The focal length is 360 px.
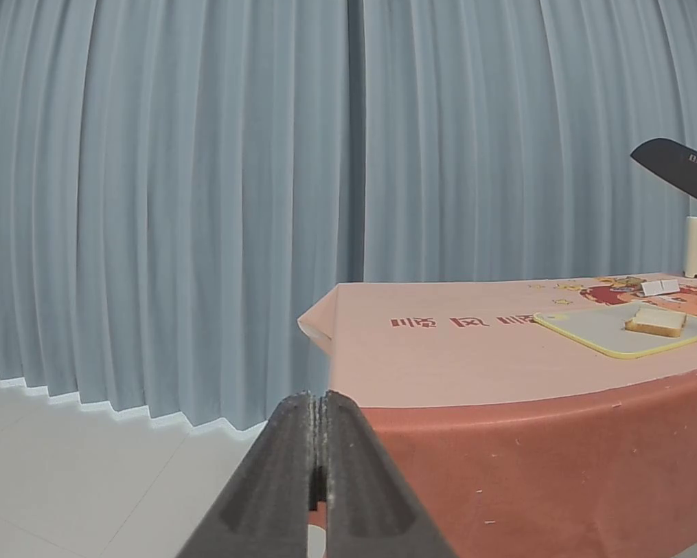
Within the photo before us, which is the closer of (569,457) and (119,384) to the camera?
(569,457)

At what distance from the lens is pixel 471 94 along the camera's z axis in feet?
4.045

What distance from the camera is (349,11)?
1190 millimetres

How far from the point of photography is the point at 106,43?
114.7 centimetres

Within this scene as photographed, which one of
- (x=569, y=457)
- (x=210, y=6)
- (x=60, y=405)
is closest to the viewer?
(x=569, y=457)

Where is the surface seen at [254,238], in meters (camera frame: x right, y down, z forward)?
(-0.360, -0.150, 1.331)

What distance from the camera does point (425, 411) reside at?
28.9 cm

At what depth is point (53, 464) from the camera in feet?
3.319

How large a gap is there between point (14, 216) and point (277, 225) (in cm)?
133.2

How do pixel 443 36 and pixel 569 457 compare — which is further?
pixel 443 36

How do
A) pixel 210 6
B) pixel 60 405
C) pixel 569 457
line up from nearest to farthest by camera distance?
1. pixel 569 457
2. pixel 210 6
3. pixel 60 405

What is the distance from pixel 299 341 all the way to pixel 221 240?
0.507 metres

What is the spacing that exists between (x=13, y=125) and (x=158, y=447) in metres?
1.669

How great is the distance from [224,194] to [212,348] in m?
0.659

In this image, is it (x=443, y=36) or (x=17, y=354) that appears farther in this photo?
(x=17, y=354)

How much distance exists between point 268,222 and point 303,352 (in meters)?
0.523

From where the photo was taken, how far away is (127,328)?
1.395 meters

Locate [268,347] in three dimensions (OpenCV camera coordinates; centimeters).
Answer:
(-32.1, 28.3, 143.3)

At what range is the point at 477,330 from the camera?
49.8cm

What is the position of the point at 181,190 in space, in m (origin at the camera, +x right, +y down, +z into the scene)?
(-0.666, -0.344, 1.295)

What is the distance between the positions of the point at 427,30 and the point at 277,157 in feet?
2.605

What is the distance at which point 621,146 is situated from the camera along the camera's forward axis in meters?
1.315

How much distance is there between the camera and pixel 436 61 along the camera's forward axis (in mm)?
1244
